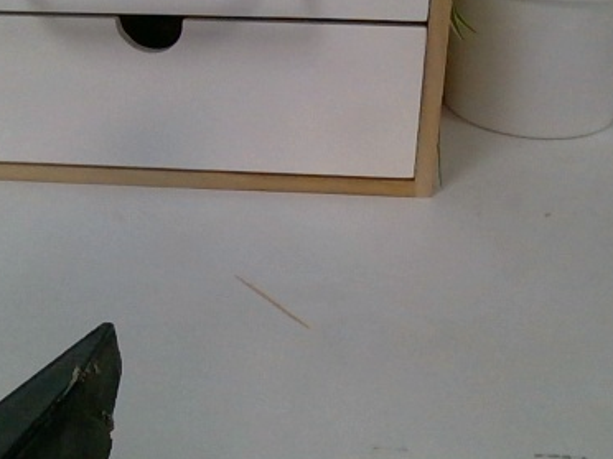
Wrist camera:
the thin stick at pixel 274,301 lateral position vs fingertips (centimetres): 3.4 left
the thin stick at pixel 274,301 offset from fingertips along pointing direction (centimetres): 19.4
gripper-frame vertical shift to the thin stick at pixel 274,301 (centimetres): 15.3 down
